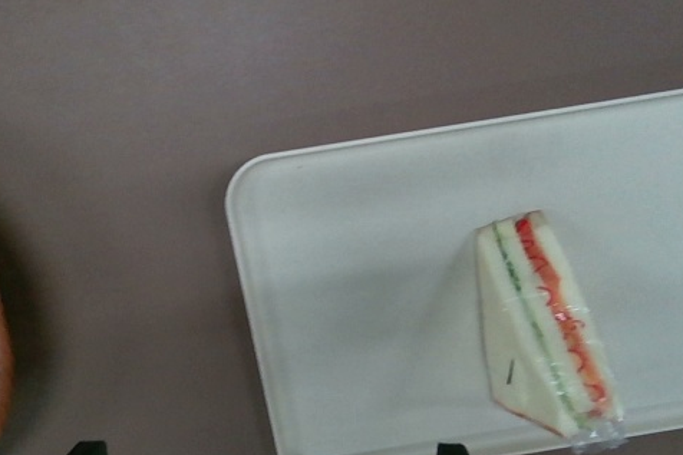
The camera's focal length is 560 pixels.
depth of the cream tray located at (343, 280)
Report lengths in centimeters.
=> 40.2 cm
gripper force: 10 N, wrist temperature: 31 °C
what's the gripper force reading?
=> 10 N
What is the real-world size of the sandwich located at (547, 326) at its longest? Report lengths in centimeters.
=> 14.9 cm
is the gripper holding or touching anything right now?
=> no, nothing
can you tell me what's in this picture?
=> a wrapped triangular sandwich sits on a pale rectangular tray on a brownish-grey surface, with part of an orange-brown object at the left edge.
